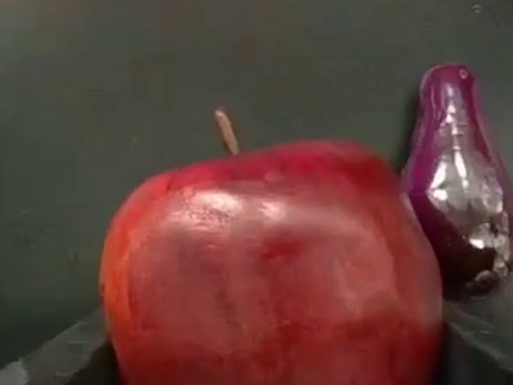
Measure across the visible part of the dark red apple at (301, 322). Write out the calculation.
True size ~ 5.6 cm
Opposite edges: (109, 322), (440, 322)
Size in pixels = 440 - 109 = 331 px
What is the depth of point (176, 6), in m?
0.14
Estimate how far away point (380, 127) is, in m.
0.13
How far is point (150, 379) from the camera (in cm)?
8.0
